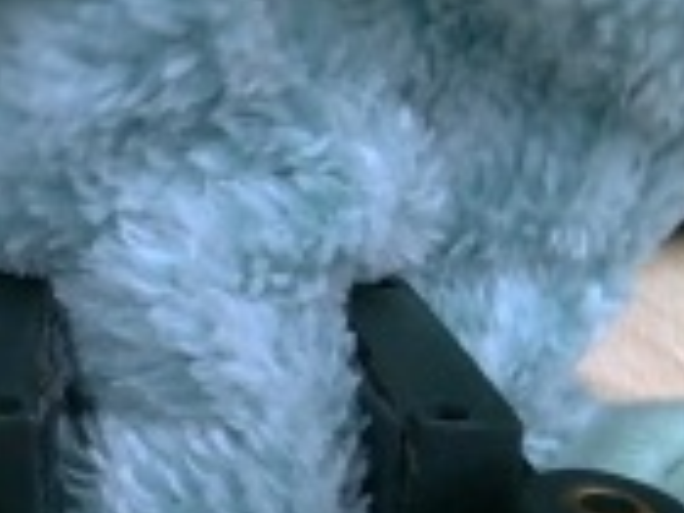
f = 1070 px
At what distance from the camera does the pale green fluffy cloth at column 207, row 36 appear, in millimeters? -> 83 millimeters
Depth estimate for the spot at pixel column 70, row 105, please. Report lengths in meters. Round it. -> 0.08 meters
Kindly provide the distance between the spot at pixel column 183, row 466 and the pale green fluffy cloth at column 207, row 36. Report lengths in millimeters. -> 33 millimeters
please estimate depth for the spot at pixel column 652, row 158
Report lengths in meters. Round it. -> 0.11 meters
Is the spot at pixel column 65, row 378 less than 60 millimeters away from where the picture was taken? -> no
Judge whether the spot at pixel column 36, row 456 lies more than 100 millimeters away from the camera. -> no
